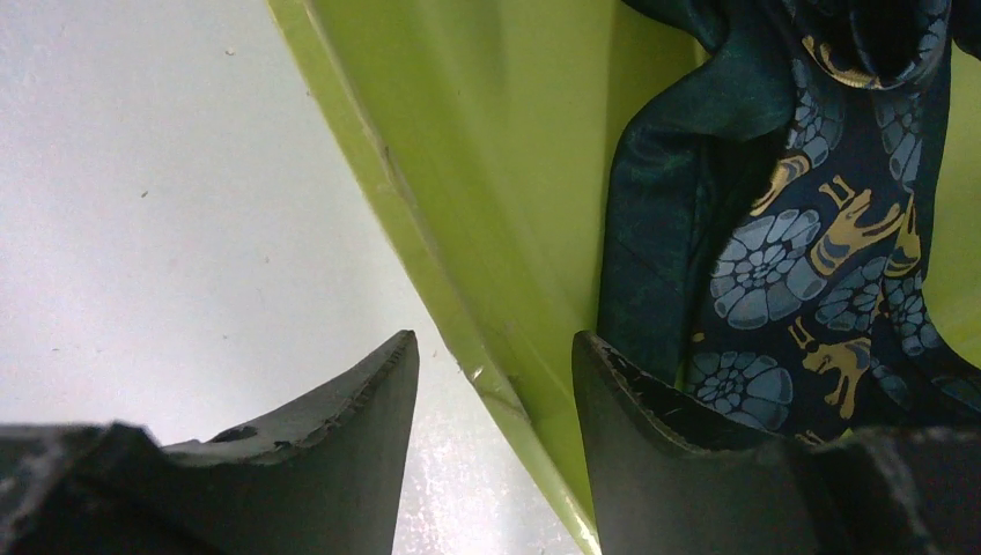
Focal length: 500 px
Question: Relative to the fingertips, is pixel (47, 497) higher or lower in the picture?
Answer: lower

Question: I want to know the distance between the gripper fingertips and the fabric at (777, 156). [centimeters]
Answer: 10.6 centimetres

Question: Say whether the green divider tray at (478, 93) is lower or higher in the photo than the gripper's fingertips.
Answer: higher

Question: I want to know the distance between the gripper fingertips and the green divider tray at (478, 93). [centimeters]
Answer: 8.7 centimetres

